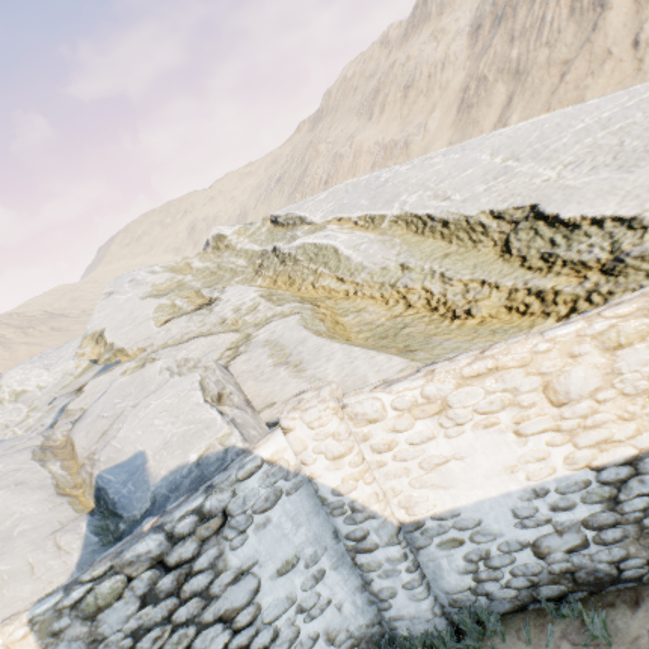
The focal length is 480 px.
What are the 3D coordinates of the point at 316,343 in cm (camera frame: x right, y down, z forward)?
(-16, 31, 865)

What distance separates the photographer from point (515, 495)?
546 centimetres

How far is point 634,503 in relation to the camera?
5.27 m

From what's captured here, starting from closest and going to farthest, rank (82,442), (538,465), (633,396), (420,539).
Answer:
1. (633,396)
2. (538,465)
3. (420,539)
4. (82,442)

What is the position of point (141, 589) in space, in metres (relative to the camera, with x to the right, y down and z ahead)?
(-1.87, 2.67, 4.96)

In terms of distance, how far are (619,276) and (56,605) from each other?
803cm

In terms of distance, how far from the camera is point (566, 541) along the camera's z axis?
5.51 meters

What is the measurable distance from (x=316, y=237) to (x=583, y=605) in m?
8.44

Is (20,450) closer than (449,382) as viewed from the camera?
No

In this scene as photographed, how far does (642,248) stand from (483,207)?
290cm

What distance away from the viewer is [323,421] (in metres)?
5.39

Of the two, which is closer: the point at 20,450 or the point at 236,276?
the point at 20,450

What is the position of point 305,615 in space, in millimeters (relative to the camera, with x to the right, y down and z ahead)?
(-230, 3296, 5689)

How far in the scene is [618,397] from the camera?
499cm

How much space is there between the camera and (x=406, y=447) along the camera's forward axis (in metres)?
5.48

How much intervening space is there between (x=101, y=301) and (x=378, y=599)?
14.6m

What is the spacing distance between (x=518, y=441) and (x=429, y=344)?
3.05 meters

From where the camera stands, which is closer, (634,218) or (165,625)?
(165,625)

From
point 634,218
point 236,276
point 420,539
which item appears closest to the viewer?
point 420,539

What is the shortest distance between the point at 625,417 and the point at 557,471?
87cm

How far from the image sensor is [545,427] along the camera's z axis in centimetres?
520

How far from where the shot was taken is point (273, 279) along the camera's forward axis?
12.3 m

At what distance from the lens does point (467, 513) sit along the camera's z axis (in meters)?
5.60
